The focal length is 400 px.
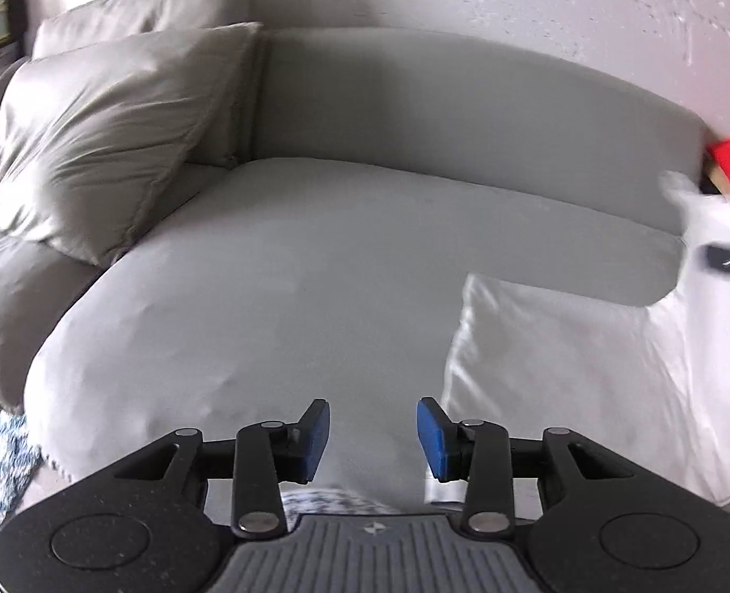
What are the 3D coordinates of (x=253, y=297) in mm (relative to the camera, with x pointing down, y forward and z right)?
(0, 380, -110)

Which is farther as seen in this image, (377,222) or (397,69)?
(397,69)

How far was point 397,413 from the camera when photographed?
27.6 centimetres

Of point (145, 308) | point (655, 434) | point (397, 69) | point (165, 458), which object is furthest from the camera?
point (397, 69)

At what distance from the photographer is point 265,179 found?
610 mm

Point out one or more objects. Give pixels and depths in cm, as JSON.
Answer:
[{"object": "white cloth garment", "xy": [612, 364], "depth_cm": 31.2}, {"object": "grey fabric sofa seat", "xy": [321, 269], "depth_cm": 41.7}]

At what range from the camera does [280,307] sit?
37.0 centimetres

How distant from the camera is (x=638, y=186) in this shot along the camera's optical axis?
545mm

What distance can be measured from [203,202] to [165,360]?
1.059 feet

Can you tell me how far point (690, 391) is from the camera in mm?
274

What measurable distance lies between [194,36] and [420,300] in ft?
1.99

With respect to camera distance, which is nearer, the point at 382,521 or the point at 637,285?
the point at 382,521

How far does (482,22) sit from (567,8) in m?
0.18

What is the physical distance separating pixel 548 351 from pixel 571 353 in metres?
0.02

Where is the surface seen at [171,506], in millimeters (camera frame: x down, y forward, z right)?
(38, 59, -36)

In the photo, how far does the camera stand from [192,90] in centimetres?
52.3

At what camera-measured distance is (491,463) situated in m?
0.08

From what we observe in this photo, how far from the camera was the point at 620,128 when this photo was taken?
530 mm
